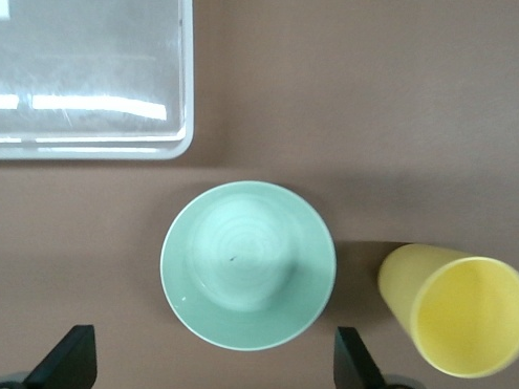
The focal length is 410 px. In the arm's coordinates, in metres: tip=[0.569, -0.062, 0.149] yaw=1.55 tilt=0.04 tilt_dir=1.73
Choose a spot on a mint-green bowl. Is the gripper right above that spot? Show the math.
Mint-green bowl: pixel (250, 263)
Where the gripper would land: (220, 260)
Gap right in the picture ≈ 0.023 m
Gap up in the picture ≈ -0.004 m
Picture right, in the arm's axes = (cos(yaw), sin(yaw)) = (cos(1.55), sin(1.55)) = (0.021, 1.000)
Picture up, in the arm's axes = (-sin(yaw), cos(yaw)) = (-1.000, 0.021)
Move = gap right × picture right + gap up × picture up = 0.023 × (0.021, 1.000) + (-0.004) × (-1.000, 0.021) = (0.004, 0.023) m
New position = tip + move = (0.569, -0.062) + (0.004, 0.023) = (0.573, -0.039) m
Length of the move = √(0.004² + 0.023²) = 0.023 m
Lined up (within 0.02 m)? 0.023 ≥ 0.02, so no
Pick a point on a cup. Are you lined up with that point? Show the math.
Cup: pixel (463, 307)
Where the gripper would land: (220, 260)
Gap right in the picture ≈ 0.183 m
Gap up in the picture ≈ -0.035 m
Picture right, in the arm's axes = (cos(yaw), sin(yaw)) = (cos(1.55), sin(1.55)) = (0.021, 1.000)
Picture up, in the arm's axes = (-sin(yaw), cos(yaw)) = (-1.000, 0.021)
Move = gap right × picture right + gap up × picture up = 0.183 × (0.021, 1.000) + (-0.035) × (-1.000, 0.021) = (0.039, 0.182) m
New position = tip + move = (0.569, -0.062) + (0.039, 0.182) = (0.608, 0.120) m
Length of the move = √(0.039² + 0.182²) = 0.186 m
Lined up (within 0.02 m)? 0.186 ≥ 0.02, so no
